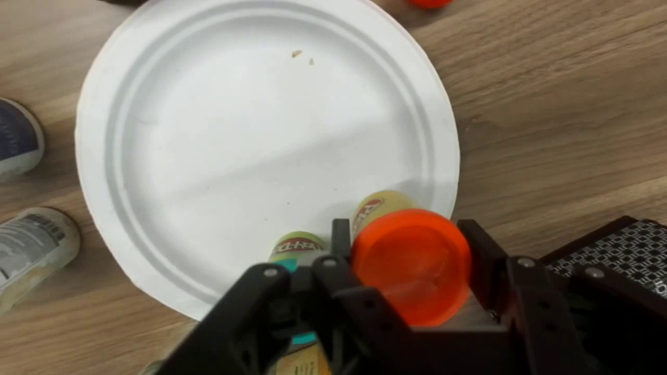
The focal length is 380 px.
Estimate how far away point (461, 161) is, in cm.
24.2
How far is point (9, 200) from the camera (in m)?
0.242
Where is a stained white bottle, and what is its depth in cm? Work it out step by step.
Location: (22, 136)
Edge pixels: (22, 105), (22, 173)
Span in pixels = 173 − 105 = 68 px
True span ≈ 3.9 cm
Depth = focal length × true span ÷ span in pixels = 380 × 3.9 ÷ 68 = 21.8 cm
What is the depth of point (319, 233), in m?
0.253
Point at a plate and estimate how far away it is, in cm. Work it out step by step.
Location: (264, 110)
Edge pixels: (85, 197), (426, 55)
Span in pixels = √((426 − 85)² + (197 − 55)²) = 369 px
True span ≈ 20.7 cm
Depth = focal length × true span ÷ span in pixels = 380 × 20.7 ÷ 369 = 21.3 cm
